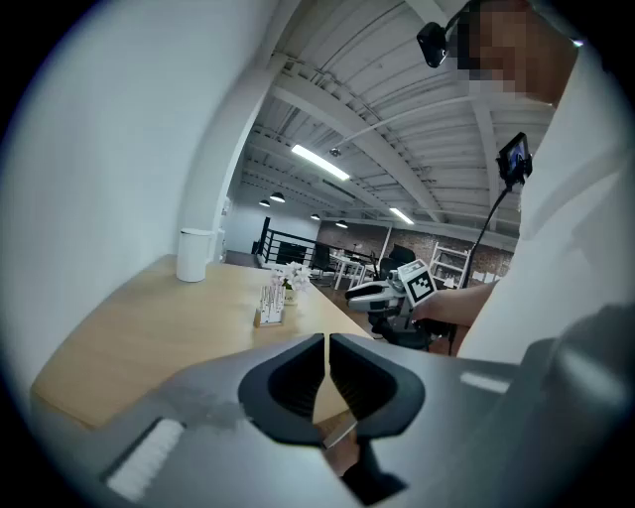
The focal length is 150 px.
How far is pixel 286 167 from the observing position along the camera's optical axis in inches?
146.14

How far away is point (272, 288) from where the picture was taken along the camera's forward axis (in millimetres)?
500

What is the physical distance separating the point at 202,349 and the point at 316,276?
3289 mm

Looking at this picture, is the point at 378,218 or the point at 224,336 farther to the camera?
the point at 378,218

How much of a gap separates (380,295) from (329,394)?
0.265 m

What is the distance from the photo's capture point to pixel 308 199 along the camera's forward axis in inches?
179.01

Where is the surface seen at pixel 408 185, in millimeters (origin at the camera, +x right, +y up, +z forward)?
(1681, 1377, 2481)

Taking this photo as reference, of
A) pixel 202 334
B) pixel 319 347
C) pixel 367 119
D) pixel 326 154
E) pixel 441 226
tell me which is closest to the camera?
pixel 319 347

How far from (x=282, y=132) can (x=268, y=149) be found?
2.193 feet

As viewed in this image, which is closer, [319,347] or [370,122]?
[319,347]

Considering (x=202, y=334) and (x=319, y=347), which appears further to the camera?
(x=202, y=334)

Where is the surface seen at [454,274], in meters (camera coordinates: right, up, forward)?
(3.671, -0.482, 3.284)

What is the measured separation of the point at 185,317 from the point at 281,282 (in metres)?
0.370

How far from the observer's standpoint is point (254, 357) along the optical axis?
6.9 centimetres

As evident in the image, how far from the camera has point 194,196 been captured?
3.041ft

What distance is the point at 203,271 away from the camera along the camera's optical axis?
0.611 m

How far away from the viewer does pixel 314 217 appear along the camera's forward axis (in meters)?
4.533

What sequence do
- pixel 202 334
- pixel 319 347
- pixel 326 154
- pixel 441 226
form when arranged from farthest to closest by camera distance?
pixel 441 226, pixel 326 154, pixel 202 334, pixel 319 347

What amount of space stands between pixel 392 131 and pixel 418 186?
1358mm

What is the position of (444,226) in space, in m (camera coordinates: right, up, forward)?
(3.540, 0.856, 3.517)

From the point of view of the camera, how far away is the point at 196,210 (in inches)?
37.96

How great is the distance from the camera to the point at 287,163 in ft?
11.414

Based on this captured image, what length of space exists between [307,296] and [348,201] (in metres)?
4.201
